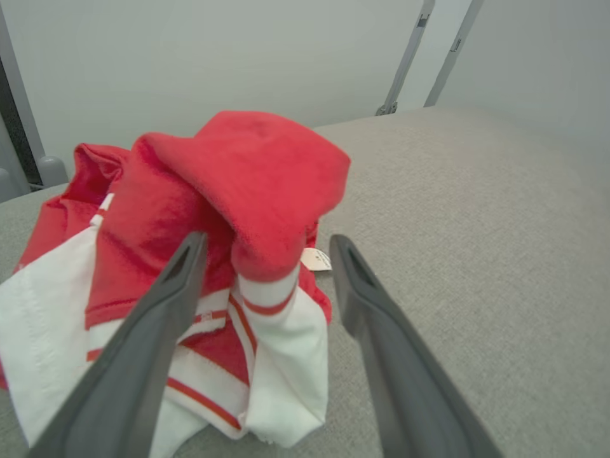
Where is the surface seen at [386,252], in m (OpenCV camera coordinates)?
(0.072, 0.021, 0.286)

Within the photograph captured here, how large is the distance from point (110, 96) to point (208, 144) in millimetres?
516

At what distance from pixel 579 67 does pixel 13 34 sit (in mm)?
1155

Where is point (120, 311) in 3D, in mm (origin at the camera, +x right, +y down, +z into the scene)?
(-68, 31, 108)

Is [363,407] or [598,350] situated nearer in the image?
[363,407]

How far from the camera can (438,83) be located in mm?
1096

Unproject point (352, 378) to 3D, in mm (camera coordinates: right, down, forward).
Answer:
(29, 92, 196)

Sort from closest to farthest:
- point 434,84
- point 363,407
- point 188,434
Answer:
point 188,434
point 363,407
point 434,84

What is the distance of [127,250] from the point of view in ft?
0.370

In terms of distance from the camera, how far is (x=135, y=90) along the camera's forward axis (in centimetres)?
52.2

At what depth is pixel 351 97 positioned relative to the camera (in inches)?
39.33

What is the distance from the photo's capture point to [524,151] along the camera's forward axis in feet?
1.933

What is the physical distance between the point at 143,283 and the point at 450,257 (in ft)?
0.890

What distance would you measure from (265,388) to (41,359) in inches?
3.43

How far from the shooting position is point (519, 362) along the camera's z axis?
0.785 ft

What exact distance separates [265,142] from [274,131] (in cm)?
1.1

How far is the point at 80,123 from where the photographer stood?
0.488m

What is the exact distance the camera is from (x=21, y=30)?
363 mm

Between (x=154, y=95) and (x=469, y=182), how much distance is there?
0.549m

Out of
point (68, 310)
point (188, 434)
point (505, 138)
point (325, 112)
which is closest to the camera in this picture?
point (68, 310)

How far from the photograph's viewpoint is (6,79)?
1.251 feet

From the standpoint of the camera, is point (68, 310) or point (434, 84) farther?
point (434, 84)
